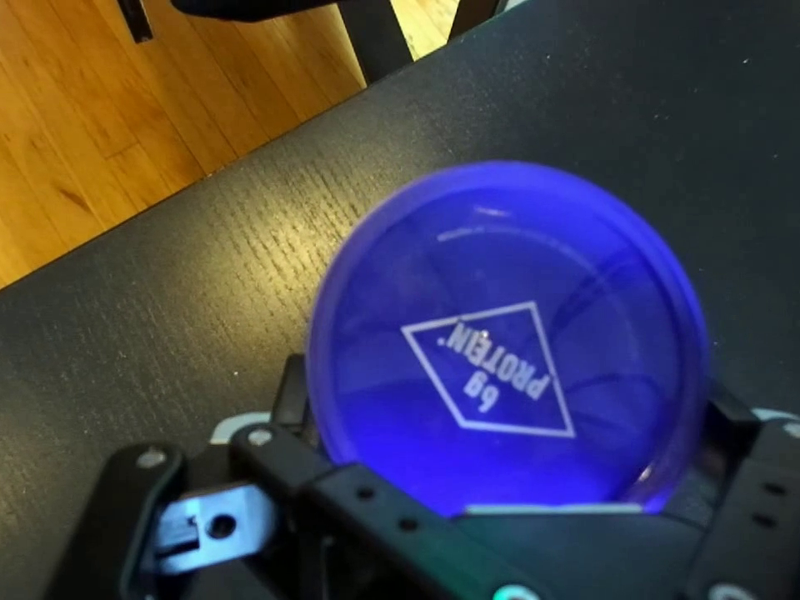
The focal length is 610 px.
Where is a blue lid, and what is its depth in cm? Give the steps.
Location: (507, 276)
Edge pixels: (308, 343), (706, 333)
Span in the image = √((706 − 308)² + (343 − 333)²) = 398 px
Actual span ≈ 9.0 cm
Distance = focal length × actual span / span in the image = 610 × 9.0 / 398 = 13.8 cm
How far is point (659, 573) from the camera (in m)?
0.08
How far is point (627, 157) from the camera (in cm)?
28.3
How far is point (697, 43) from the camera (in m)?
0.30
